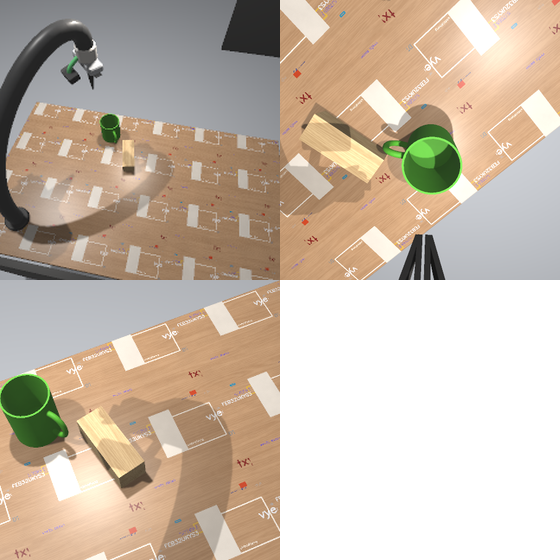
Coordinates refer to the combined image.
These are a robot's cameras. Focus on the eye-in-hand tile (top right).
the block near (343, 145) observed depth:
41.5 centimetres
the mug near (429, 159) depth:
46.0 centimetres
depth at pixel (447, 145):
45.3 centimetres
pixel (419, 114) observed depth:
44.6 centimetres
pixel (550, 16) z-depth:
40.4 centimetres
